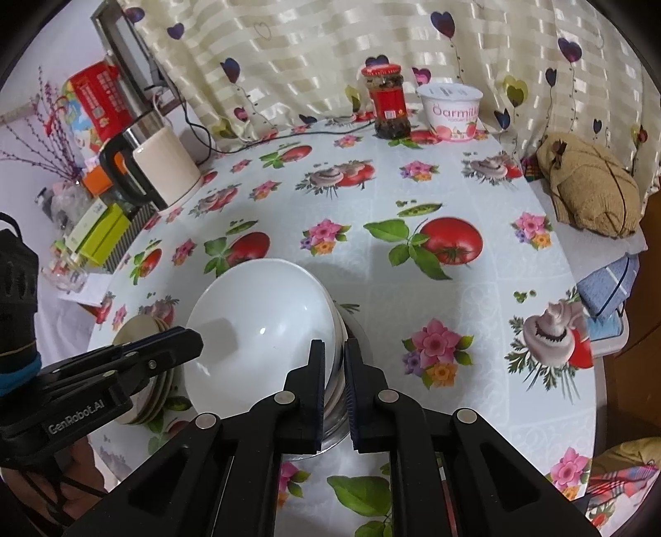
Operator: Tell me the distance between the camera and point <143, 415>. Measure in inches. Answer in JSON.
Robot: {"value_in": 7.5}
Operator: Tell me the distance between the camera and point <417, 359>. Measure in inches. Answer in JSON.
Robot: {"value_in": 7.3}
Operator: Tell me the distance between the camera and point <119, 245>. Measure in inches. Answer in JSON.
Robot: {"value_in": 17.9}
Operator: Tell me the distance between the camera and point <229, 333>. Measure in inches. Answer in JSON.
Robot: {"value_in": 6.6}
Operator: Tell me the distance between the camera and point <178, 143>. Measure in inches. Answer in JSON.
Robot: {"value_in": 17.0}
Operator: Tell me the distance between the camera and point <219, 374>. Measure in inches. Answer in JSON.
Robot: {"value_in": 6.1}
Operator: Depth estimate for point <299, 330>, please. Measure in inches. Answer in JSON.
Robot: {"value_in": 6.4}
